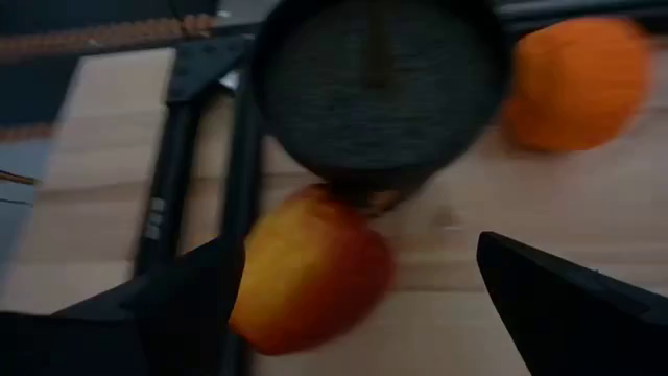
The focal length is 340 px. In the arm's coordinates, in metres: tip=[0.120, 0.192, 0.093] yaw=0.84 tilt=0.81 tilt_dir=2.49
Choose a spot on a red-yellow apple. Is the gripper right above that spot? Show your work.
Red-yellow apple: pixel (308, 274)
Where the gripper would land: (369, 286)
Gap right in the image ≈ -0.028 m
Gap up in the image ≈ 0.003 m
Image right, in the arm's axes = (cos(yaw), sin(yaw)) = (cos(0.84), sin(0.84)) = (0.667, 0.745)
Image up, in the arm's axes = (-sin(yaw), cos(yaw)) = (-0.745, 0.667)
Move = gap right × image right + gap up × image up = -0.028 × (0.667, 0.745) + 0.003 × (-0.745, 0.667) = (-0.021, -0.019) m
Target = tip + move = (0.120, 0.192) + (-0.021, -0.019) = (0.099, 0.173) m
Length of the move = √((-0.021)² + (-0.019)²) = 0.028 m
Lined up (within 0.02 m)? 0.028 ≥ 0.02, so no
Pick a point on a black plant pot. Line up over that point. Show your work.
Black plant pot: pixel (376, 89)
Where the gripper would land: (369, 286)
Gap right in the image ≈ 0.007 m
Gap up in the image ≈ 0.083 m
Image right, in the arm's axes = (cos(yaw), sin(yaw)) = (cos(0.84), sin(0.84)) = (0.667, 0.745)
Image up, in the arm's axes = (-sin(yaw), cos(yaw)) = (-0.745, 0.667)
Move = gap right × image right + gap up × image up = 0.007 × (0.667, 0.745) + 0.083 × (-0.745, 0.667) = (-0.057, 0.061) m
Target = tip + move = (0.120, 0.192) + (-0.057, 0.061) = (0.063, 0.253) m
Length of the move = √((-0.057)² + 0.061²) = 0.083 m
Lined up before moving (within 0.02 m)? 0.083 ≥ 0.02, so no
